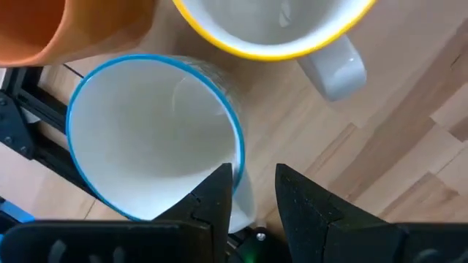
the yellow-rimmed mug at (278, 29) above/below tool axis (wrist cam) (cm) ... 7 up
fingertip-to-yellow-rimmed mug at (278, 29) lateral offset (cm) ... 2 to the right
gripper advance needed to reach the yellow-rimmed mug at (278, 29) (cm) ... 11
